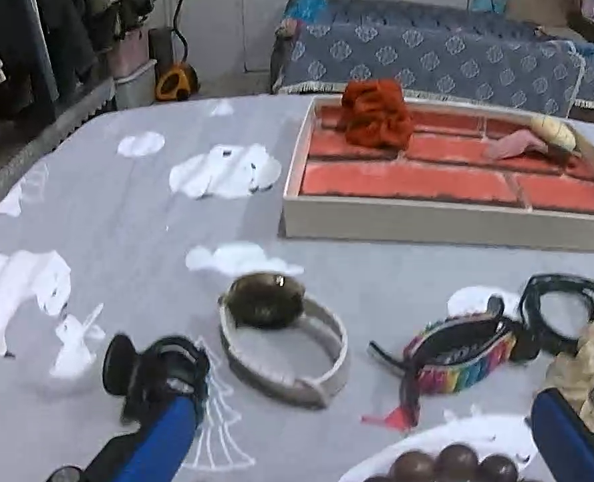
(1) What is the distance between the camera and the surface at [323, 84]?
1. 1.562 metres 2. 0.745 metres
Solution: 1. 1.562 metres
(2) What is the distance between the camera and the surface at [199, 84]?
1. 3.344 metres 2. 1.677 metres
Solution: 1. 3.344 metres
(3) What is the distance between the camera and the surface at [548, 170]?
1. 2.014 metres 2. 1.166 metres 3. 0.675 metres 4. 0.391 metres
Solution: 4. 0.391 metres
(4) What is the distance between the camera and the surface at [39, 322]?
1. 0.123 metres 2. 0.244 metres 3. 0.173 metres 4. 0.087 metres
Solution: 2. 0.244 metres
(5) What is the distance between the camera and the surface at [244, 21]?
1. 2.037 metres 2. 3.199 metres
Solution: 2. 3.199 metres
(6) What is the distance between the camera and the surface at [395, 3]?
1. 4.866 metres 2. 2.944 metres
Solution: 2. 2.944 metres
